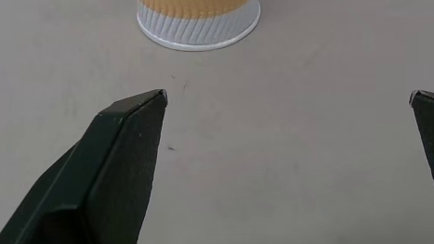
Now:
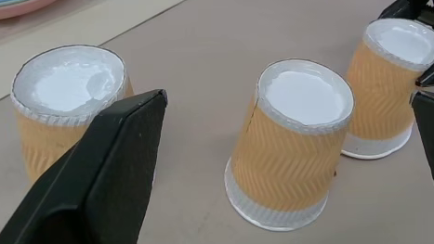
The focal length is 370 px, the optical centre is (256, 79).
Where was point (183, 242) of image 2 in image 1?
[283, 90]
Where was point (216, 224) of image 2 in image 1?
[322, 78]
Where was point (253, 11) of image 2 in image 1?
out of view
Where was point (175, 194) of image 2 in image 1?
[277, 46]
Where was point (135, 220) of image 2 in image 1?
on the gripper
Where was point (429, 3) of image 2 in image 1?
out of view
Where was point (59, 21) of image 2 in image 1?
out of view
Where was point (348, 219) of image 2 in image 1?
out of view
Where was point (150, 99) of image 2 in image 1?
on the gripper
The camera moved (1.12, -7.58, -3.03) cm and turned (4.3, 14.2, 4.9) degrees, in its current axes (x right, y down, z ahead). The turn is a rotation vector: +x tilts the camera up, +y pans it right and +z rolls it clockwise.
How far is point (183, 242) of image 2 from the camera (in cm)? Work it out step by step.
Match in image 1: (283, 90)
Lens distortion: small
Corrected for the turn = (283, 90) rotated by (-4.3, -14.2, -4.9) degrees = (193, 120)
Parallax in y = 120 - 242 = -122 px
Pixels from centre = 120 - 79 = 41 px
Depth = (focal length · move down - pixels from centre · move ahead) / parallax = (370 · (-7.58) - 41 · (-3.03)) / (-122) = (-2804.6 - (-124.23)) / (-122) = -2680.37 / (-122) = 22.0 cm
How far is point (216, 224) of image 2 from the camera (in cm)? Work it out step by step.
Match in image 1: (322, 78)
Lens distortion: small
Corrected for the turn = (322, 78) rotated by (-4.3, -14.2, -4.9) degrees = (231, 104)
Parallax in y = 104 - 224 = -120 px
Pixels from centre = 104 - 79 = 25 px
Depth = (focal length · move down - pixels from centre · move ahead) / parallax = (370 · (-7.58) - 25 · (-3.03)) / (-120) = (-2804.6 - (-75.75)) / (-120) = -2728.85 / (-120) = 22.7 cm
